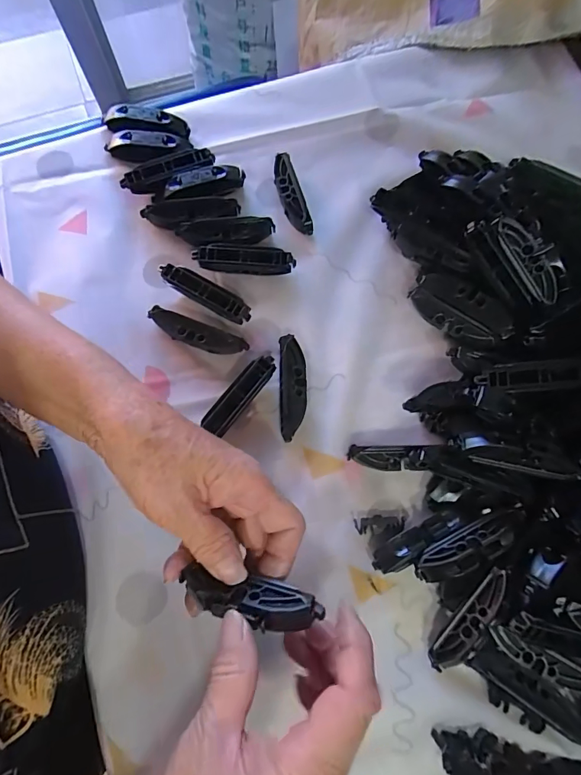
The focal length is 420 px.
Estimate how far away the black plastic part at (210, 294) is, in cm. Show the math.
Endpoints: (159, 266), (250, 319)
True span ~ 8.5 cm
Apparent span = sqrt((250 - 159)**2 + (319 - 266)**2) = 105 px
Distance from the camera = focal length * true span / apparent span = 420 * 8.5 / 105 = 34.0 cm
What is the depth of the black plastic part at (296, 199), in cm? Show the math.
Endpoints: (277, 153), (306, 235)
True span ~ 7.5 cm
Apparent span = sqrt((306 - 277)**2 + (235 - 153)**2) = 87 px
Distance from the camera = focal length * true span / apparent span = 420 * 7.5 / 87 = 36.2 cm
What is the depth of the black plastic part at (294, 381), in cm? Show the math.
Endpoints: (290, 334), (290, 441)
True span ~ 8.3 cm
Apparent span = 441 - 334 = 107 px
Distance from the camera = focal length * true span / apparent span = 420 * 8.3 / 107 = 32.6 cm
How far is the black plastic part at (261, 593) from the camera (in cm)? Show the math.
Endpoints: (179, 582), (325, 612)
True span ~ 8.0 cm
Apparent span = sqrt((325 - 179)**2 + (612 - 582)**2) = 149 px
Distance from the camera = focal length * true span / apparent span = 420 * 8.0 / 149 = 22.6 cm
